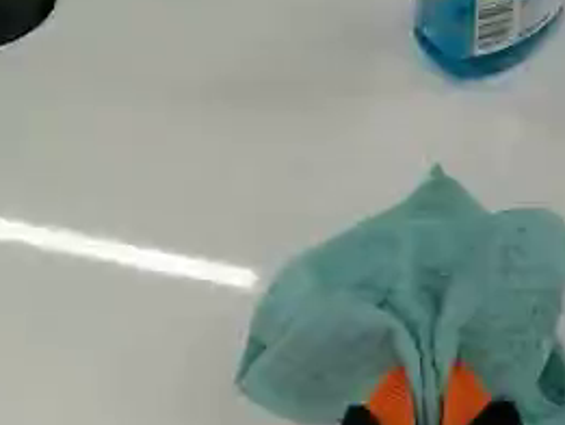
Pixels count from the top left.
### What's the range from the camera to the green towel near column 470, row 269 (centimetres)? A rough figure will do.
About 15 centimetres.

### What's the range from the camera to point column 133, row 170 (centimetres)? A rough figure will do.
About 38 centimetres.

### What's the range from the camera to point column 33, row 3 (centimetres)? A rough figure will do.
About 49 centimetres.

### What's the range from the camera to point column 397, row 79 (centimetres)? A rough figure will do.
About 37 centimetres.

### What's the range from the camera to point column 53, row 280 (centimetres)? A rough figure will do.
About 34 centimetres.

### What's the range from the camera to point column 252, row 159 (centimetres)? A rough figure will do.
About 36 centimetres.

